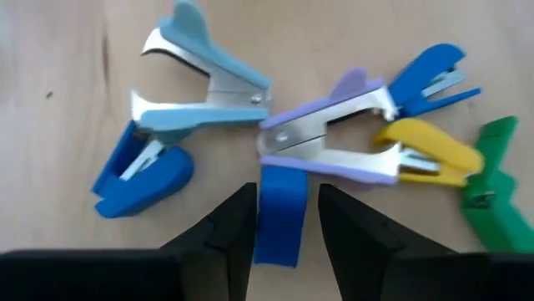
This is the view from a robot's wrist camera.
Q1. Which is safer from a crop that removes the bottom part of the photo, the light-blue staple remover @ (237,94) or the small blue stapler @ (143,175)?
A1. the light-blue staple remover

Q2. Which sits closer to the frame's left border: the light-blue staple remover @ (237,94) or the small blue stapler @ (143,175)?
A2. the small blue stapler

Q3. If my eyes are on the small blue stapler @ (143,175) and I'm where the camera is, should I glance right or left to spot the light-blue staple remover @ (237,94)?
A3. right

